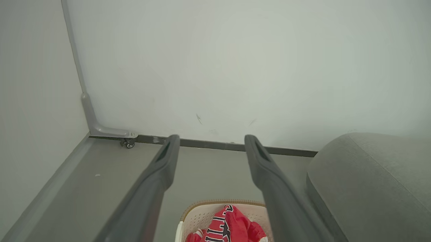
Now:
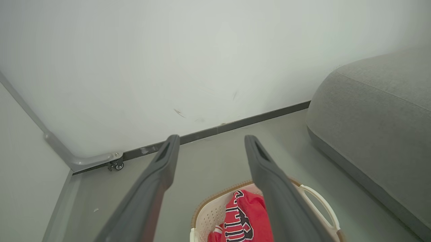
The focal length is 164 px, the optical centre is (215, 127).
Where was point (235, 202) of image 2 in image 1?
[223, 213]
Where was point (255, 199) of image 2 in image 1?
[241, 218]
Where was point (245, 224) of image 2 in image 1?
[226, 236]
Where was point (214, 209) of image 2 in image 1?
[202, 213]
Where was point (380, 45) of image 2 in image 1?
[397, 125]
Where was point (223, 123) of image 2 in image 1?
[232, 142]
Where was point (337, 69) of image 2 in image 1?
[350, 133]
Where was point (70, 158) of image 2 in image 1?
[94, 122]
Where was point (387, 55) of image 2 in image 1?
[397, 137]
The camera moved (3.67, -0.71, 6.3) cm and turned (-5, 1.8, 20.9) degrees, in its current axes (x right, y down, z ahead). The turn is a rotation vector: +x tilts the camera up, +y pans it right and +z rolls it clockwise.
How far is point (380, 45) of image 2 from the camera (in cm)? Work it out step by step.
In image 1: (397, 125)
Lens distortion: too large to triangulate
Estimated depth ≈ 82.0 cm
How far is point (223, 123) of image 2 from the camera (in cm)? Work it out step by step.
In image 1: (232, 142)
Lens distortion: small
Corrected for the turn = (232, 142) rotated by (5, -1.8, -20.9) degrees = (229, 122)
Shift in x = 229 − 223 = 6 px, too small to triangulate
Estimated depth ≈ 83.3 cm
